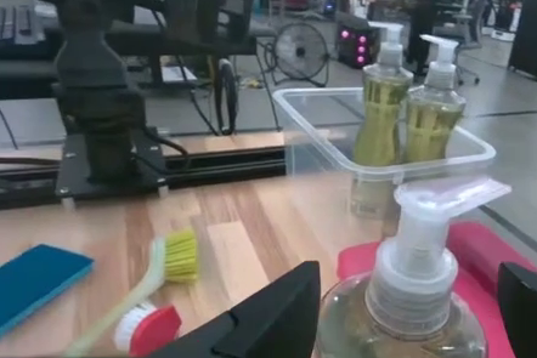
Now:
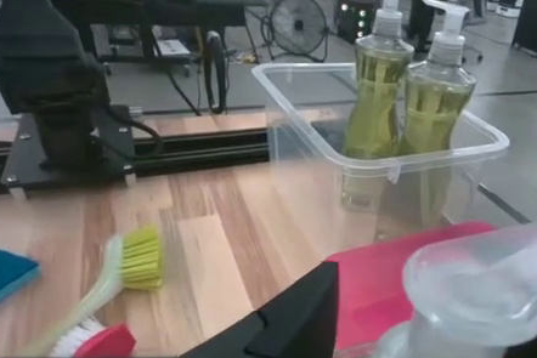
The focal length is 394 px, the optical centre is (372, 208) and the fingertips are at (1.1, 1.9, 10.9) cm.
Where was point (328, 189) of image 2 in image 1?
[339, 199]
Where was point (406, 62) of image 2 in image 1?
[406, 86]
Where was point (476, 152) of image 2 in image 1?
[468, 160]
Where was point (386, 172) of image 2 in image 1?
[392, 177]
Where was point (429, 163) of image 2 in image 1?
[427, 169]
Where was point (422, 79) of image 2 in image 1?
[420, 101]
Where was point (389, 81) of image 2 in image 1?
[392, 103]
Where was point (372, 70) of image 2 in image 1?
[377, 94]
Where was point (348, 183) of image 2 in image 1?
[358, 191]
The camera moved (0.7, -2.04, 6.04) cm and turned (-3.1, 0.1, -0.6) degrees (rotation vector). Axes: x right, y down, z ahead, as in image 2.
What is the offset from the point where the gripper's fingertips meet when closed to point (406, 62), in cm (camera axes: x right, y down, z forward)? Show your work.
Same point in image 1: (406, 86)
Lens distortion: small
With the camera's turn undone = (406, 86) rotated by (3.1, -0.1, 0.6) degrees = (407, 63)
Parallax in x = 407 - 406 = 1 px, too small to triangulate
Estimated depth: about 33.6 cm
Right of the camera = (x - centre x) * depth / focal length = (406 - 372) * 33.6 / 394 = 2.9 cm
Down from the camera = (y - centre y) * depth / focal length = (62 - 208) * 33.6 / 394 = -12.5 cm
From the fingertips = (right, down, depth) - fingertips = (2.9, -12.5, 33.6) - (1.1, 1.9, 10.9) = (1.8, -14.4, 22.7) cm
Between the fingers? no
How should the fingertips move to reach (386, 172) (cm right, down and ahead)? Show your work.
Same point in image 1: (392, 177)
Lens distortion: small, but the point shifts too little to triangulate reliably
Estimated depth: about 30.6 cm
Right of the camera = (x - centre x) * depth / focal length = (386 - 372) * 30.6 / 394 = 1.1 cm
Down from the camera = (y - centre y) * depth / focal length = (172 - 208) * 30.6 / 394 = -2.8 cm
From the fingertips = (right, down, depth) - fingertips = (1.1, -2.8, 30.6) - (1.1, 1.9, 10.9) = (0.0, -4.7, 19.7) cm
Between the fingers? no
